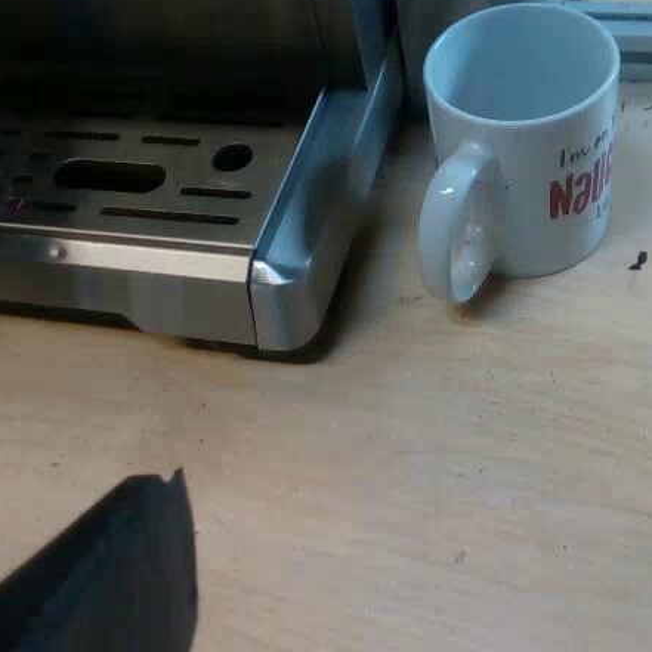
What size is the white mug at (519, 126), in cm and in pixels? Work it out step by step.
Real size ≈ 12.2 cm
Edges: (514, 276), (524, 2)
Size in pixels = √((524 - 514)² + (276 - 2)²) = 274 px
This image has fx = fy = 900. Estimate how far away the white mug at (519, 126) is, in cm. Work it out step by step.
Distance from the camera = focal length × real size / size in pixels = 900 × 12.2 / 274 = 40.1 cm
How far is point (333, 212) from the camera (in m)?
0.41
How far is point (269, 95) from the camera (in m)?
0.45
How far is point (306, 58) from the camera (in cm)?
44.2
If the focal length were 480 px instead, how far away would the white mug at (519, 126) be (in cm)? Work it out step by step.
Distance from the camera = focal length × real size / size in pixels = 480 × 12.2 / 274 = 21.4 cm
